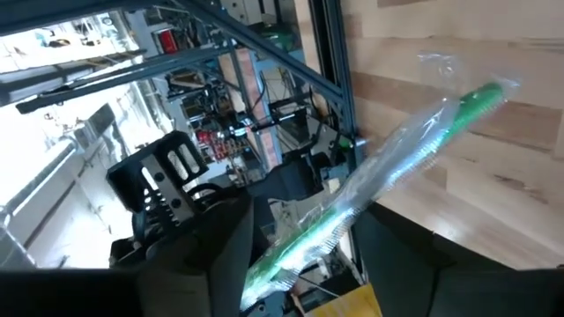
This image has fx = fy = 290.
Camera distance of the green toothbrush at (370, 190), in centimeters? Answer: 9.3 centimeters
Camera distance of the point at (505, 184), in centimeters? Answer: 28.6 centimeters
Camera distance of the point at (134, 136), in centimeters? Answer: 433.3 centimeters
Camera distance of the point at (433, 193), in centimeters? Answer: 40.6 centimeters
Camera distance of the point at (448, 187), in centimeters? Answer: 36.9 centimeters
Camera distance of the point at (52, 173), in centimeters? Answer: 325.7 centimeters
